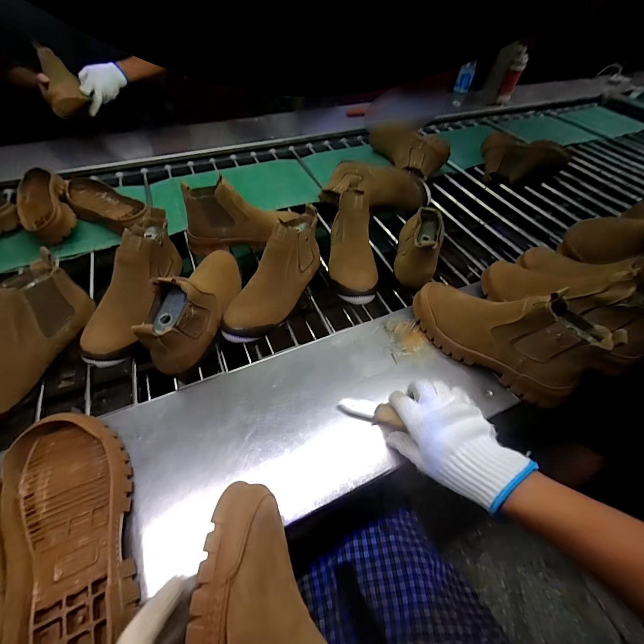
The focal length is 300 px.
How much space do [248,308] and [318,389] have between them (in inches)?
7.53

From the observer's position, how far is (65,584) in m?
0.312

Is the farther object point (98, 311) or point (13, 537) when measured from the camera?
point (98, 311)

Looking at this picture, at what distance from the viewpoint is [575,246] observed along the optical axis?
611 millimetres

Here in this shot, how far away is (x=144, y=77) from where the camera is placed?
1178mm

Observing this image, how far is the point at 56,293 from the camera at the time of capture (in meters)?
0.500

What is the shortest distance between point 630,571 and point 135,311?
704mm

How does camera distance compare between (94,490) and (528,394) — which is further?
(528,394)

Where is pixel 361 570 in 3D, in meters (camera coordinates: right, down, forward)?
(0.060, 0.381, 0.462)

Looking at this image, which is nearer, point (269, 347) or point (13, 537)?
point (13, 537)

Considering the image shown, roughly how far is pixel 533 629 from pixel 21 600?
1184mm

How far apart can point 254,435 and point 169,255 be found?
0.407 metres

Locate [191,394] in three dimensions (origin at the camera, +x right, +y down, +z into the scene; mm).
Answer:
(-204, 113, 470)

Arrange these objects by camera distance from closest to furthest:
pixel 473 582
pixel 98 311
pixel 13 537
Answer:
pixel 13 537, pixel 98 311, pixel 473 582

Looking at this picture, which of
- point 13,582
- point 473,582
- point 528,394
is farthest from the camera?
point 473,582

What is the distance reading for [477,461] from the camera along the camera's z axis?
325mm

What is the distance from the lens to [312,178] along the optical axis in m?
0.950

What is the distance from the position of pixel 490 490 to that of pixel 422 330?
29.4 cm

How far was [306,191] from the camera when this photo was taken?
904 millimetres

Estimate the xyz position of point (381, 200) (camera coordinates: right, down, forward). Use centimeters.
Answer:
(17.2, -35.0, 87.0)

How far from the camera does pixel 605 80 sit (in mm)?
1584

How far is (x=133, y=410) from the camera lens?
46.1 cm

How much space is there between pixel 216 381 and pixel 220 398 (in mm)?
33
